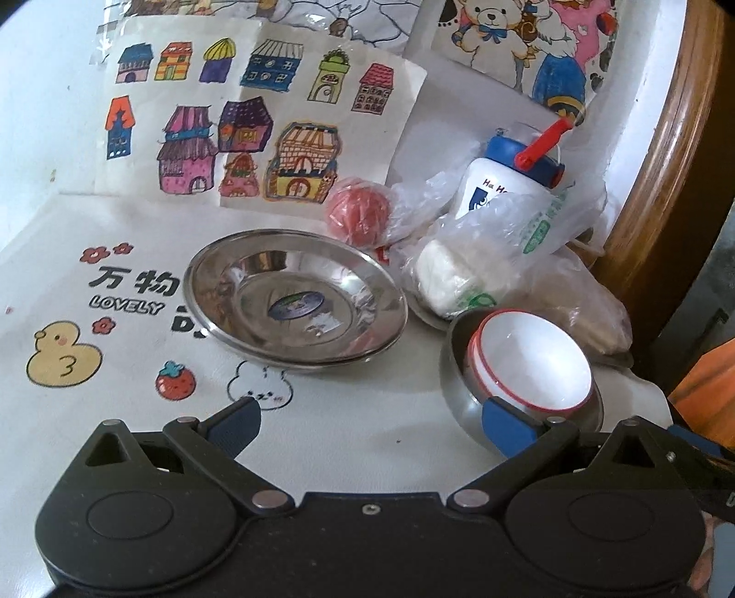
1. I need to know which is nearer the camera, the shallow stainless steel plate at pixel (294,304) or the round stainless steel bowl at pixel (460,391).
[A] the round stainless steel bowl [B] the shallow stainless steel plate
[A]
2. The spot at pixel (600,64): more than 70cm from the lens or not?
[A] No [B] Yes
[A]
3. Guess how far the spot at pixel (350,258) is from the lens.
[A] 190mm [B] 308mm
[B]
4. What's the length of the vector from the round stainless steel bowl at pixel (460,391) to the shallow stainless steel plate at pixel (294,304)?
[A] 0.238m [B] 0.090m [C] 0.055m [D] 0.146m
[D]
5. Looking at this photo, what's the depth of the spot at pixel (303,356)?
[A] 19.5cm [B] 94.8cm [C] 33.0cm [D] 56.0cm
[A]
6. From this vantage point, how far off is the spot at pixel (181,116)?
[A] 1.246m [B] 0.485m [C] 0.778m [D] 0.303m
[D]
